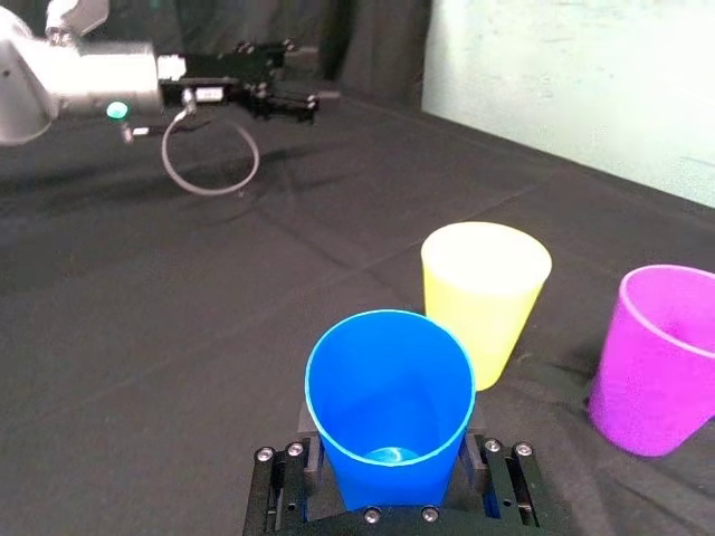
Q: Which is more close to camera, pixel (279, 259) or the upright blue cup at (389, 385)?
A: That's the upright blue cup at (389, 385).
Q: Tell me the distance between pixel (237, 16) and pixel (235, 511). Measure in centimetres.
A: The distance is about 80.2 centimetres.
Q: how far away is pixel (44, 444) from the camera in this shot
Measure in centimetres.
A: That's 23.1 centimetres.
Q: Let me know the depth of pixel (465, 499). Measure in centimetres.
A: 20.6 centimetres, roughly.
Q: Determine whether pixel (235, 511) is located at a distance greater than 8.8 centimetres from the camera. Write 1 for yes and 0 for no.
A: 1
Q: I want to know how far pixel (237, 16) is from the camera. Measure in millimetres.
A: It's 755 millimetres away.
